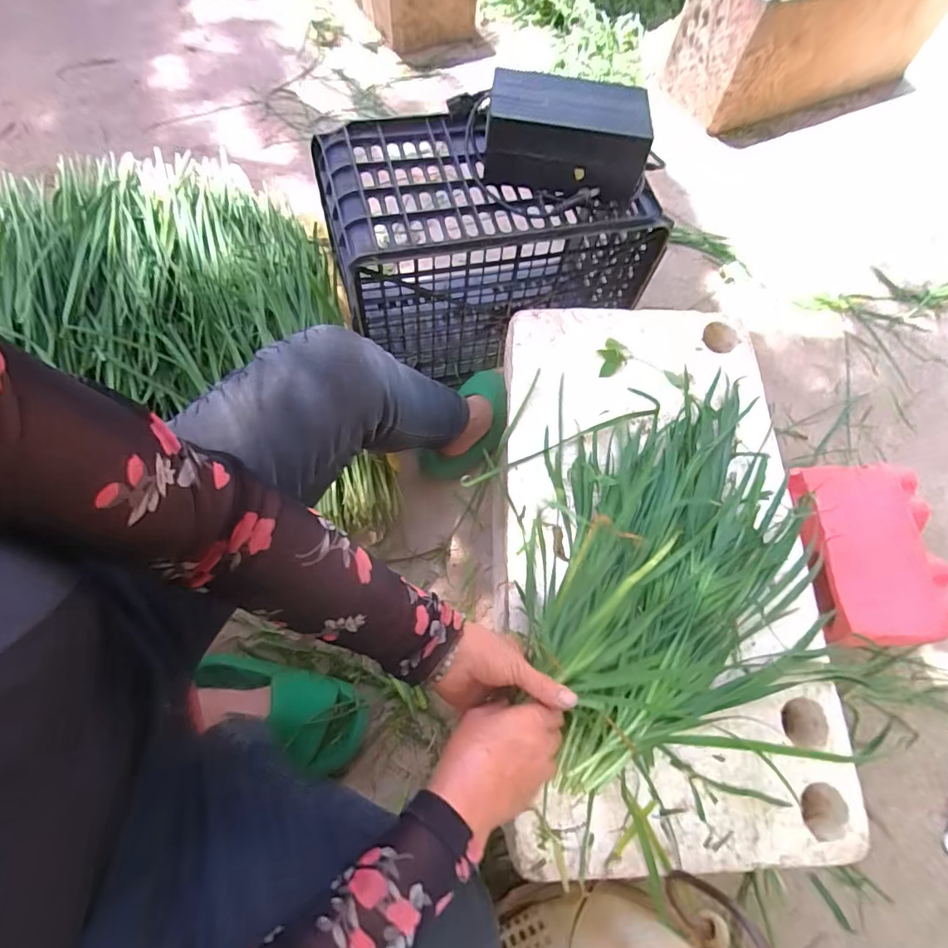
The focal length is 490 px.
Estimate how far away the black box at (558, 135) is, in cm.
66.3
